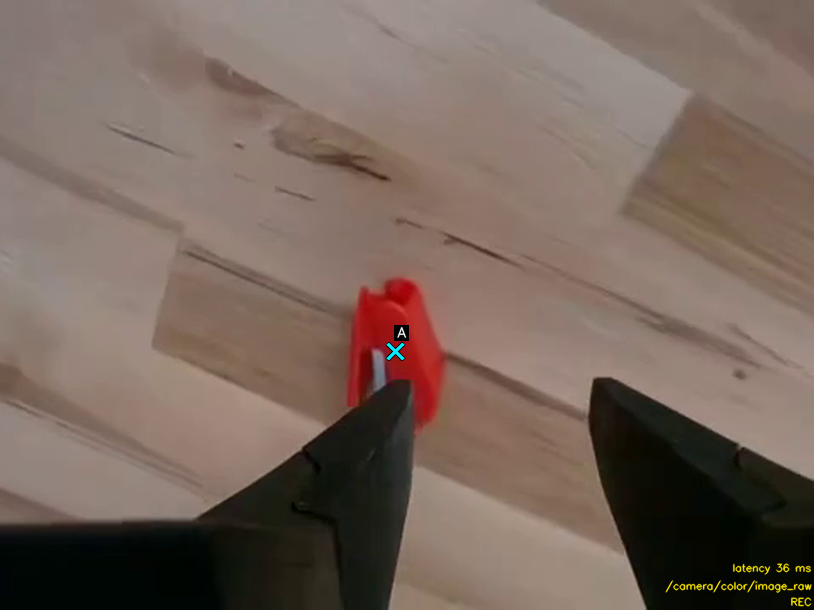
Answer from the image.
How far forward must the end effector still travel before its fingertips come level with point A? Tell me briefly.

About 35 mm, forward only.

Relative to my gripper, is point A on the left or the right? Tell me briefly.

Left, no doubt.

